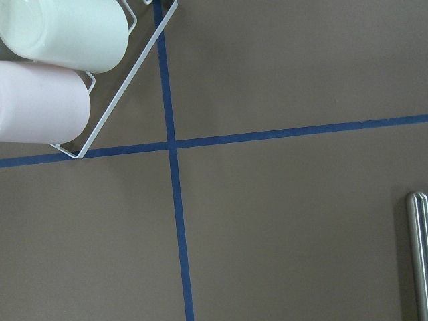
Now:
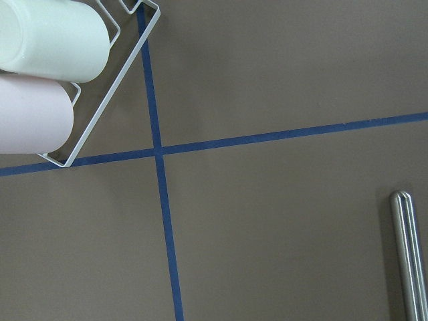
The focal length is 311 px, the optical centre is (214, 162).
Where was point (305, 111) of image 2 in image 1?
[322, 108]
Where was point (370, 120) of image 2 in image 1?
[387, 119]
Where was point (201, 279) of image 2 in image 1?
[212, 275]
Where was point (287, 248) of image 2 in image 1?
[300, 246]
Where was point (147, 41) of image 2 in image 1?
[163, 31]
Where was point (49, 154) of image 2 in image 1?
[62, 144]
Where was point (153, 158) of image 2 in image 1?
[166, 151]
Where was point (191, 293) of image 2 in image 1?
[202, 289]
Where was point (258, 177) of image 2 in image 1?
[272, 174]
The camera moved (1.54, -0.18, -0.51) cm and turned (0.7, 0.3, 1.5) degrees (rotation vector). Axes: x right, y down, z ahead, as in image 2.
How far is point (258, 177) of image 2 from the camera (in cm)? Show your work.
Same point in image 1: (272, 174)
Lens distortion: small
Without the rotation = (272, 174) rotated by (-0.7, -0.3, -1.5) degrees = (271, 176)
Parallax in x = 271 − 258 = 13 px
Pixels from centre = 271 − 214 = 57 px
Depth = (focal length × move right − pixels from centre × move ahead) / parallax = (311 × 1.54 − 57 × (-0.51)) / 13 = (478.94 − (-29.07)) / 13 = 508.01 / 13 = 39.1 cm
